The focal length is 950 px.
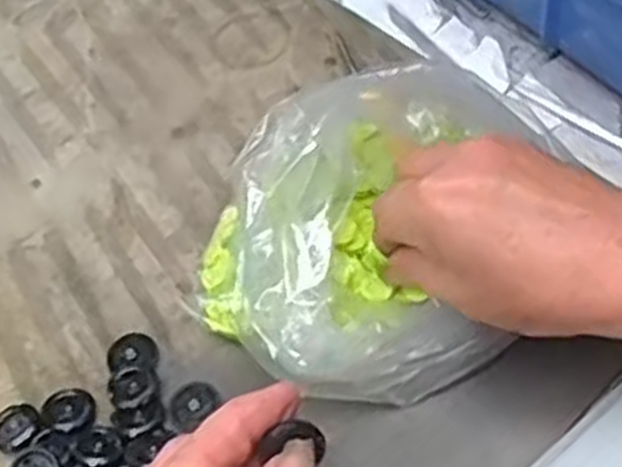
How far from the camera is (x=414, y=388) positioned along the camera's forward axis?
1.184 feet

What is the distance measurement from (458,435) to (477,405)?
0.014m

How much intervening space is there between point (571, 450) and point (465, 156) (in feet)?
0.375

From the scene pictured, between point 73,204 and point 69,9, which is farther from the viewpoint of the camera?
point 69,9

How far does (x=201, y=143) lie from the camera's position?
450 mm

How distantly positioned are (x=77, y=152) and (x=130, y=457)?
160mm

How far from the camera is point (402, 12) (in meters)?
0.491

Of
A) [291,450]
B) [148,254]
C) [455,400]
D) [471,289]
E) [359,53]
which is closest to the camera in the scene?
[291,450]

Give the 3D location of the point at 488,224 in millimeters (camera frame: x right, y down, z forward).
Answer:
(59, -3, 311)

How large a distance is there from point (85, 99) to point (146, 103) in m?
0.031

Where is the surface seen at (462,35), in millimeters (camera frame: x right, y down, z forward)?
(77, -100, 480)

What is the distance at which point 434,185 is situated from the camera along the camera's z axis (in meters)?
0.322

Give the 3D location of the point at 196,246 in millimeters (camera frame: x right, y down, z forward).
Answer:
(-50, 6, 420)

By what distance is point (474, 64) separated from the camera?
1.523 feet

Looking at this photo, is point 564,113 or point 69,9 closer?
point 564,113

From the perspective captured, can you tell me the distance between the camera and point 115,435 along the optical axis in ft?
1.195

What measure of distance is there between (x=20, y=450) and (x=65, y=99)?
0.606 feet

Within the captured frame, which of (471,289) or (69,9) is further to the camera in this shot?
(69,9)

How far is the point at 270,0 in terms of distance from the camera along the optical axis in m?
0.503

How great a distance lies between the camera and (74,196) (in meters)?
0.438

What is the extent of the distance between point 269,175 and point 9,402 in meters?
0.145

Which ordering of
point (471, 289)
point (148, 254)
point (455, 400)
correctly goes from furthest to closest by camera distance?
1. point (148, 254)
2. point (455, 400)
3. point (471, 289)

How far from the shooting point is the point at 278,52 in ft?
1.584
